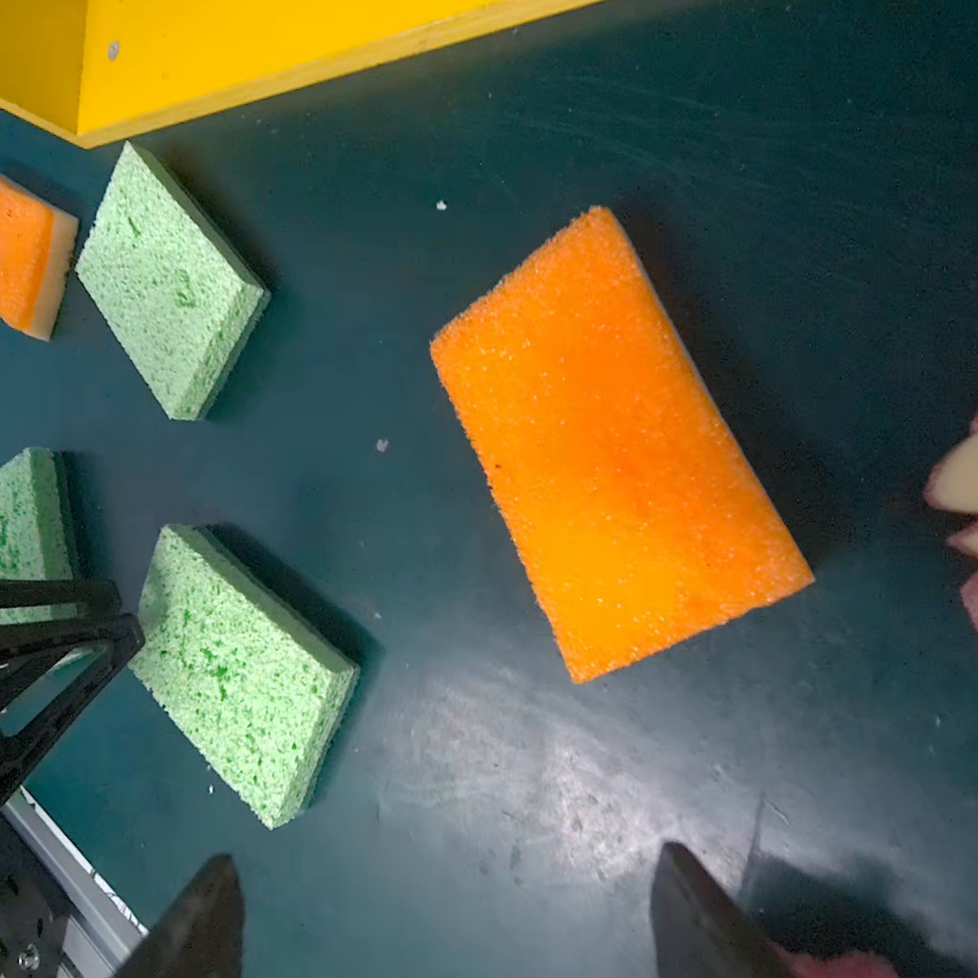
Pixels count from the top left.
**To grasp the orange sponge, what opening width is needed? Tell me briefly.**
About 6.6 cm across.

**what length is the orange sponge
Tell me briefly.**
Roughly 11.4 cm at its longest.

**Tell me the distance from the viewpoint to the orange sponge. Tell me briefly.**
Looks like 18.4 cm.

